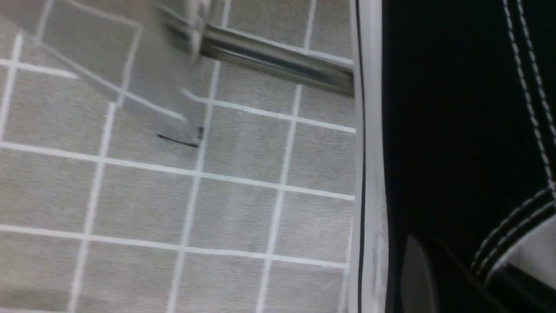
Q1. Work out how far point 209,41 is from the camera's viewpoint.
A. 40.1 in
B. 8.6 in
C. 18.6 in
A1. B

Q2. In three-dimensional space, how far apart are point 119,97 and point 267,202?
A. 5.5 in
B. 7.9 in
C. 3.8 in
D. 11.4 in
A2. C

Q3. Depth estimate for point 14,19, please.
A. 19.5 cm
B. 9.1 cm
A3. A

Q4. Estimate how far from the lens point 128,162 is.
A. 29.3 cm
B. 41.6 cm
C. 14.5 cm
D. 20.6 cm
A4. D

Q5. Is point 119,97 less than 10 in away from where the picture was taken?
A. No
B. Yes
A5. B

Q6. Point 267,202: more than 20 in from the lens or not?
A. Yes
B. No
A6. B

